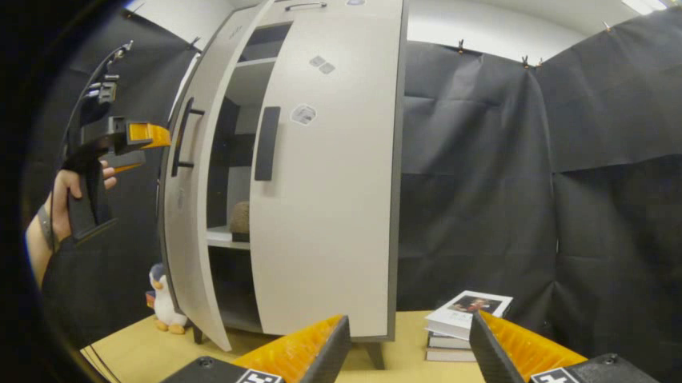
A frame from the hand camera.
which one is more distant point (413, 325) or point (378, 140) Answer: point (413, 325)
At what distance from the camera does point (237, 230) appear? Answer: about 46 cm
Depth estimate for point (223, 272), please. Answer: about 70 cm
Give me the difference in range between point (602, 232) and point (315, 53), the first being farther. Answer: about 11 cm
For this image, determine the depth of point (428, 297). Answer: about 92 cm
